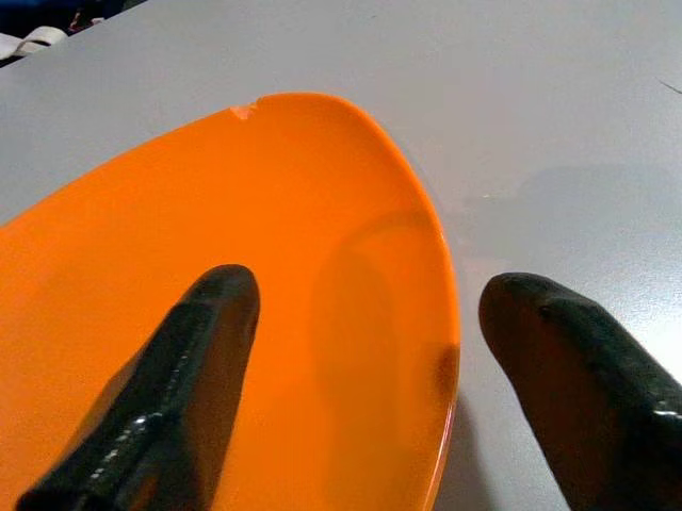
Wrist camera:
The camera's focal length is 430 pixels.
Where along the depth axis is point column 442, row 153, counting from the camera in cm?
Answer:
Approx. 17.4 centimeters
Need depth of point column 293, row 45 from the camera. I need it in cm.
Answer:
Approx. 28.2 centimeters
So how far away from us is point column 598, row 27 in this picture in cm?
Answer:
Approx. 20.7 centimeters
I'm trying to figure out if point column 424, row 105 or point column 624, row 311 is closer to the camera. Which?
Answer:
Point column 624, row 311
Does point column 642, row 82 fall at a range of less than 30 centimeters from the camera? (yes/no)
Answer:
Yes
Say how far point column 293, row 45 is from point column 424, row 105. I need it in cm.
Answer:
Approx. 12.9 centimeters
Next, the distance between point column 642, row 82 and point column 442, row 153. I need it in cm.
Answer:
Approx. 8.8 centimeters
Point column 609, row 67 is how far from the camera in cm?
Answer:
Approx. 18.7 centimeters
